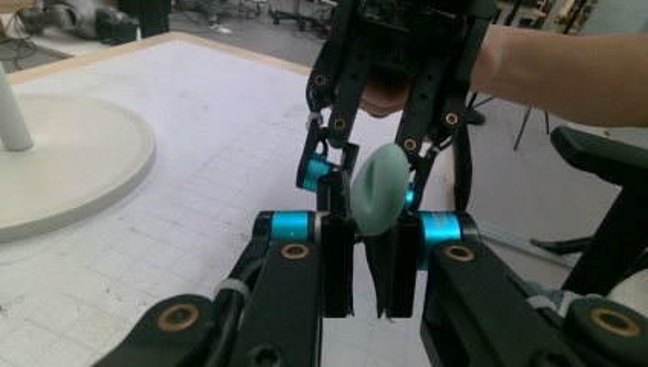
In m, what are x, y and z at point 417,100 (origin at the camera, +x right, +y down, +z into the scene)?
(0.042, -0.037, 0.148)

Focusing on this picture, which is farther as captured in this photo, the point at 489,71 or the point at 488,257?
the point at 489,71

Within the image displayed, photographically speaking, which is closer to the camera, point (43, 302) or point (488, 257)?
point (488, 257)

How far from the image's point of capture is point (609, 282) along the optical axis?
1.454 feet

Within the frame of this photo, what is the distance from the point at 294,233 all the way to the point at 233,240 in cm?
19.0

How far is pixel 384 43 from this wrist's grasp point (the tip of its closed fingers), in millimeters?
87

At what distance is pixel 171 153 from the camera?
1.082 feet

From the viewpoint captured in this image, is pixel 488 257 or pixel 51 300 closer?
pixel 488 257

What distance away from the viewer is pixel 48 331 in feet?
0.601

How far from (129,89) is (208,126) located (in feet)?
0.429

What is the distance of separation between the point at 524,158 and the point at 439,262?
7.120 feet

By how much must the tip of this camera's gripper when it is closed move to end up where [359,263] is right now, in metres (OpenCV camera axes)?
(0.019, 0.056, 0.150)

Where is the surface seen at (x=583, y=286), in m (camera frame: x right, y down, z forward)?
(0.366, 0.146, 0.464)

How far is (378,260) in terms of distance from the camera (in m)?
0.085

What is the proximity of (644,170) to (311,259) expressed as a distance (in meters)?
0.472

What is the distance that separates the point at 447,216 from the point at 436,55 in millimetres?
101

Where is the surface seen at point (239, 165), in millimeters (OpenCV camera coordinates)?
(-86, -18, 335)

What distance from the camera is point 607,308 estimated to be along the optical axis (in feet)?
0.179

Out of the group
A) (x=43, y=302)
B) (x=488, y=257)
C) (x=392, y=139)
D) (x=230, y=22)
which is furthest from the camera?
(x=230, y=22)

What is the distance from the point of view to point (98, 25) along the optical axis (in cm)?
193.8

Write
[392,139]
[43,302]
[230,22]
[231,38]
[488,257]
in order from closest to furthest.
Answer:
[488,257] → [43,302] → [392,139] → [231,38] → [230,22]

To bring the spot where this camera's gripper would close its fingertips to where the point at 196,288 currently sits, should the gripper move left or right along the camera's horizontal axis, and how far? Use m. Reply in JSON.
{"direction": "left", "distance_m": 0.095}

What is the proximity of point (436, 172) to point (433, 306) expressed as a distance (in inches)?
13.64

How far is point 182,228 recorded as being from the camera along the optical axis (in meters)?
0.258

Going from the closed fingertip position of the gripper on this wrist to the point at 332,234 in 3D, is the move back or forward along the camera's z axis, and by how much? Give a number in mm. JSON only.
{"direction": "back", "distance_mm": 33}

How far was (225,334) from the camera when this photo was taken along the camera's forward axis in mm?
55

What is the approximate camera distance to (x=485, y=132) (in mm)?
2117
